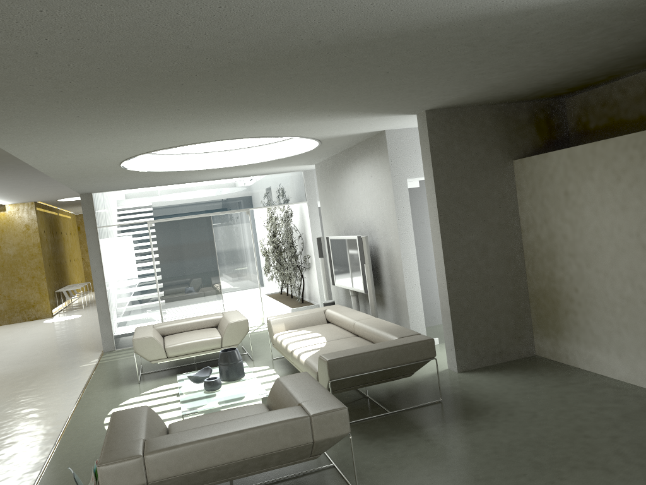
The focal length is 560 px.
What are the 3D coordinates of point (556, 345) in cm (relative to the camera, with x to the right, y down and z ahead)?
(237, 104, 567)

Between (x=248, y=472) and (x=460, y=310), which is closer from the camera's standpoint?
(x=248, y=472)

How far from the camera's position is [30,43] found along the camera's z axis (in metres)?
2.50

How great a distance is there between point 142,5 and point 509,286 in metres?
4.77

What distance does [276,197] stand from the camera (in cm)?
1033

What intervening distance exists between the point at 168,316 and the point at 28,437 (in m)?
4.31

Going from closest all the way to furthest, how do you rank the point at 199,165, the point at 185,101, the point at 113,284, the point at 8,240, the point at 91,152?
the point at 185,101 → the point at 91,152 → the point at 199,165 → the point at 113,284 → the point at 8,240

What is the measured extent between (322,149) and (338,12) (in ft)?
16.9

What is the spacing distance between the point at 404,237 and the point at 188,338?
3110mm

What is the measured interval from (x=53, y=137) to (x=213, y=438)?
113 inches

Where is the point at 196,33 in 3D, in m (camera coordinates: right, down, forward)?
(-0.60, -0.99, 2.65)

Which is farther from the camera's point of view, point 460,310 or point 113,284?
point 113,284

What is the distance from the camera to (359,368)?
477 cm

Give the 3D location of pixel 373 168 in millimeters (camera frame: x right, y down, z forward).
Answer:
(649, -948, 7154)

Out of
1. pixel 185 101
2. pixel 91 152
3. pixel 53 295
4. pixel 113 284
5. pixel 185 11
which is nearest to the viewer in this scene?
pixel 185 11

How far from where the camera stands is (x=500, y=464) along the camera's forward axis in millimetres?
3678

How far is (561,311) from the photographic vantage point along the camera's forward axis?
18.2 feet

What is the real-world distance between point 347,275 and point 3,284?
1182 centimetres

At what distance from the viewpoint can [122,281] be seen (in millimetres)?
9585

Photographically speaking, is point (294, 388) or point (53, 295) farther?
point (53, 295)

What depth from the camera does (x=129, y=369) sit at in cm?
792

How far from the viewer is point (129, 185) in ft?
29.6

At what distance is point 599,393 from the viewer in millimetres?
4681
